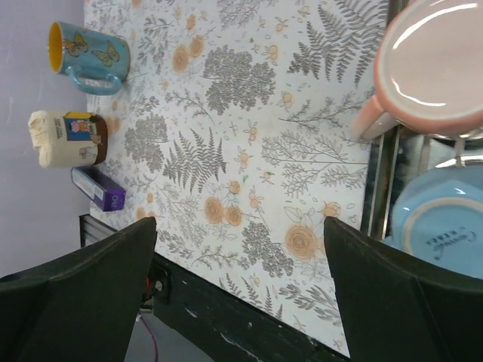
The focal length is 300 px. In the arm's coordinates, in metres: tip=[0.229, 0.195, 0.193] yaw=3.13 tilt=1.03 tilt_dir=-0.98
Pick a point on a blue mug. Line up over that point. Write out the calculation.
Blue mug: pixel (436, 222)
Going straight down, the gripper lands at: (371, 192)
Gap right in the picture ≈ 0.072 m
Gap up in the picture ≈ -0.001 m
Picture right, in the arm's axes = (cos(yaw), sin(yaw)) = (cos(3.13), sin(3.13)) = (-1.000, 0.012)
Picture up, in the arm's axes = (-sin(yaw), cos(yaw)) = (-0.012, -1.000)
Move = gap right × picture right + gap up × picture up = 0.072 × (-1.000, 0.012) + (-0.001) × (-0.012, -1.000) = (-0.072, 0.002) m
New position = tip + move = (0.229, 0.195) + (-0.072, 0.002) = (0.157, 0.197) m
Length of the move = √((-0.072)² + 0.002²) = 0.072 m
Lined up already (within 0.02 m)? 0.072 ≥ 0.02, so no
